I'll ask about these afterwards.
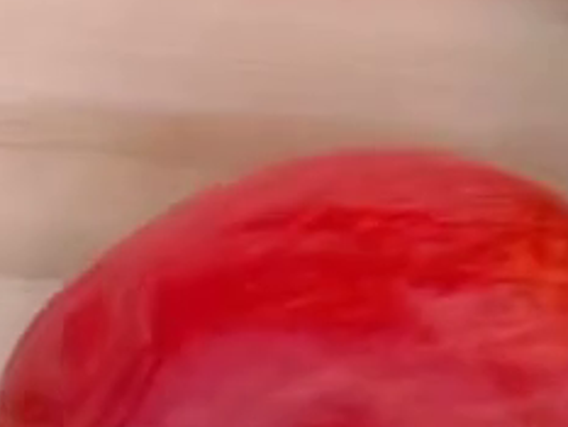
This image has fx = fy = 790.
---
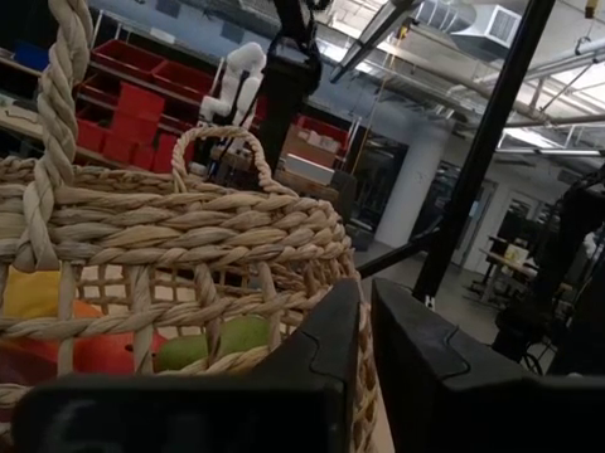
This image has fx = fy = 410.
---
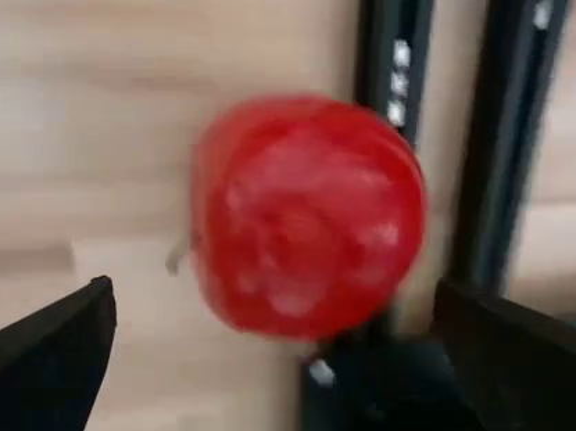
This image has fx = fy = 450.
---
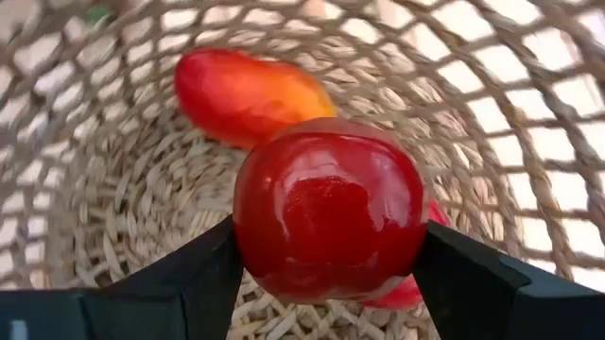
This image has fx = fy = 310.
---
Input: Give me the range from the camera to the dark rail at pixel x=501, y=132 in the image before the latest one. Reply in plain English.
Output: The distance from the camera to the dark rail at pixel x=501, y=132 in the image before the latest one is 0.19 m.
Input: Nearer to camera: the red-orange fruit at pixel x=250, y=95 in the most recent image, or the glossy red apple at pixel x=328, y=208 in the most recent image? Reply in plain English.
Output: Measured from the camera, the closer of the red-orange fruit at pixel x=250, y=95 in the most recent image and the glossy red apple at pixel x=328, y=208 in the most recent image is the glossy red apple.
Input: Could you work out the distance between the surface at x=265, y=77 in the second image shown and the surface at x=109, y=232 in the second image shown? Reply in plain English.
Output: A straight line from the surface at x=265, y=77 in the second image shown to the surface at x=109, y=232 in the second image shown would be 0.59 m long.
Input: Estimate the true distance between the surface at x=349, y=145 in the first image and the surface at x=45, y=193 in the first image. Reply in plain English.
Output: The estimated distance from the surface at x=45, y=193 in the first image to the surface at x=349, y=145 in the first image is 0.05 m.
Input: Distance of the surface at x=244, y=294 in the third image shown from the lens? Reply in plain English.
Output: Measured from the camera, the surface at x=244, y=294 in the third image shown is 0.13 m away.
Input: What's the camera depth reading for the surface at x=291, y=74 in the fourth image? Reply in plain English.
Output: The photo places the surface at x=291, y=74 in the fourth image at a depth of 0.21 m.
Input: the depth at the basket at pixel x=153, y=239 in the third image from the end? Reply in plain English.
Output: The basket at pixel x=153, y=239 in the third image from the end lies at roughly 0.16 m from the camera.
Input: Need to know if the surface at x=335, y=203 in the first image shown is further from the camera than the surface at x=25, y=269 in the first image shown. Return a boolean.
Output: false
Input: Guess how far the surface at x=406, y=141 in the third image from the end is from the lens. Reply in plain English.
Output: The photo places the surface at x=406, y=141 in the third image from the end at a depth of 5.04 m.
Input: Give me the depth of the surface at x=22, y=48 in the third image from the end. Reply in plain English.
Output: The surface at x=22, y=48 in the third image from the end has a depth from the camera of 4.77 m.
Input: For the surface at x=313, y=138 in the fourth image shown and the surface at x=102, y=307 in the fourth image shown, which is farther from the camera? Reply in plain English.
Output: Looking at the surface at x=313, y=138 in the fourth image shown and the surface at x=102, y=307 in the fourth image shown, the one further back is the surface at x=313, y=138 in the fourth image shown.
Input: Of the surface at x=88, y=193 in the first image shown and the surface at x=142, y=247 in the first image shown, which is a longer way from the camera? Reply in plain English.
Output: Comparing the surface at x=88, y=193 in the first image shown with the surface at x=142, y=247 in the first image shown, the object at greater depth is the surface at x=88, y=193 in the first image shown.
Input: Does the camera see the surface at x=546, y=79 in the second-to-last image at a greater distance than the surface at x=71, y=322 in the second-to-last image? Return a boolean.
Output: true
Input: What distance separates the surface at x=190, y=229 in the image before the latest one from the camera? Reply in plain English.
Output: The surface at x=190, y=229 in the image before the latest one has a depth from the camera of 0.19 m.
